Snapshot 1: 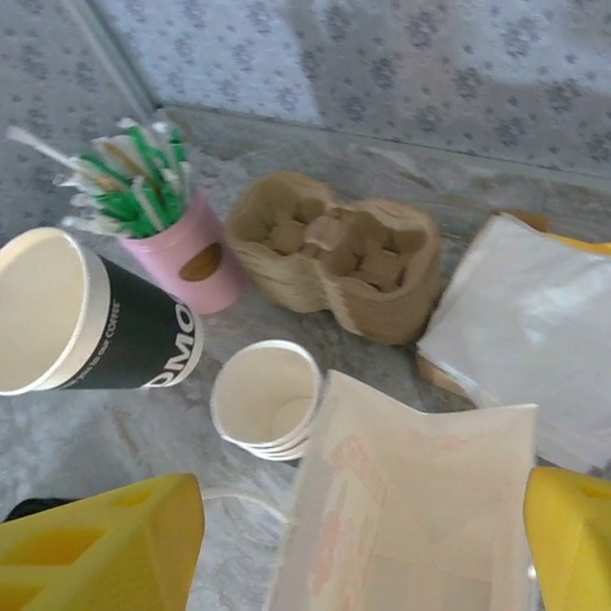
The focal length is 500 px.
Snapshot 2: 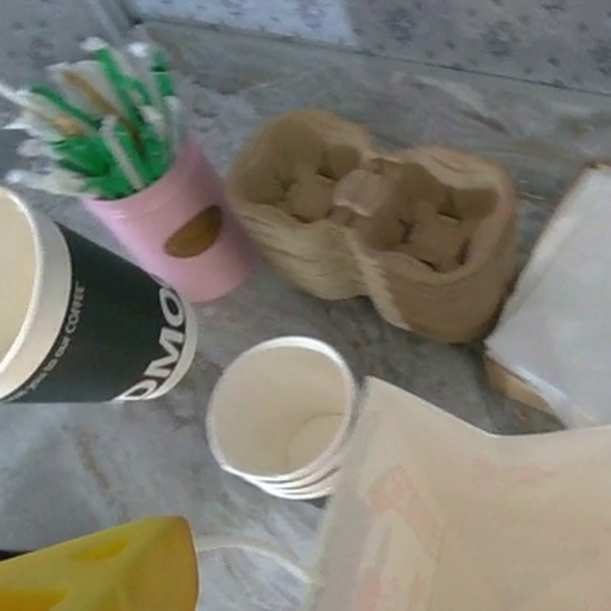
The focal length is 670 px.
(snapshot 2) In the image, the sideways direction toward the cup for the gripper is left.
